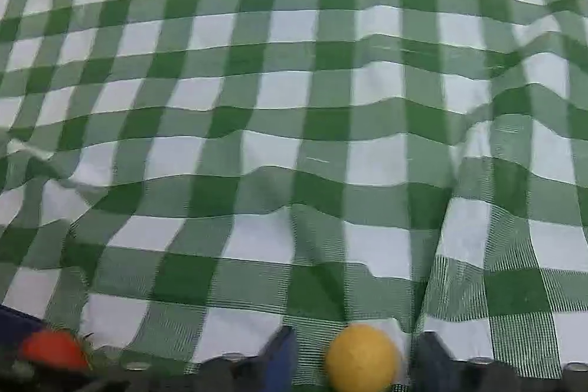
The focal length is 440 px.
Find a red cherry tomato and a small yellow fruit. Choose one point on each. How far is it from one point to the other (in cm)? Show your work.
Red cherry tomato: pixel (49, 346), depth ≈ 12.4 cm
Small yellow fruit: pixel (361, 362), depth ≈ 14.4 cm
Gap across the image ≈ 11.0 cm
Depth gap = 14.4 - 12.4 = 2.0 cm
Straight-line distance = √(gap across the image² + depth gap²) = √(11.0² + 2.0²) = 11.2 cm
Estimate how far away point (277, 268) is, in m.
0.189
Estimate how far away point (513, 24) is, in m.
0.287
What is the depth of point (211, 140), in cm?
24.4
